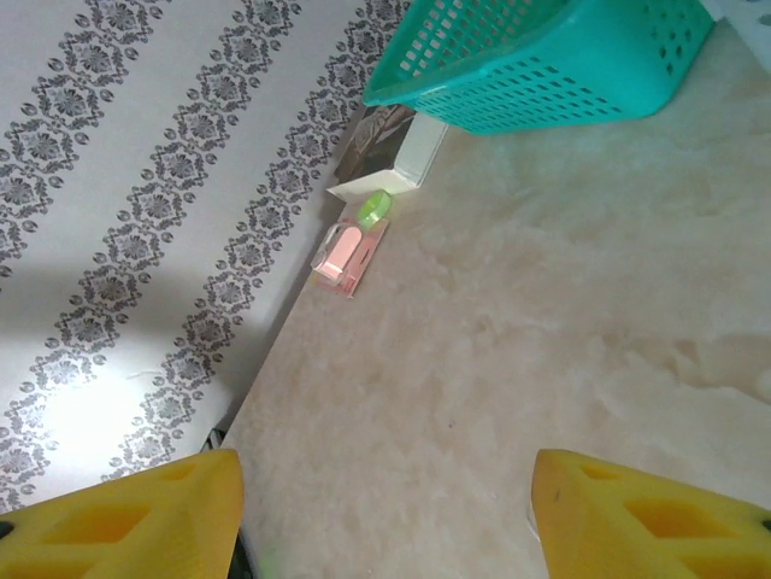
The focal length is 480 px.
where's the teal perforated plastic basket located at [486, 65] from the tool tip, lateral vertical and depth
(in cm) Answer in JSON. Count right and down and forward as positive. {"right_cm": 5.3, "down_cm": -7.3, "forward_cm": 20.6}
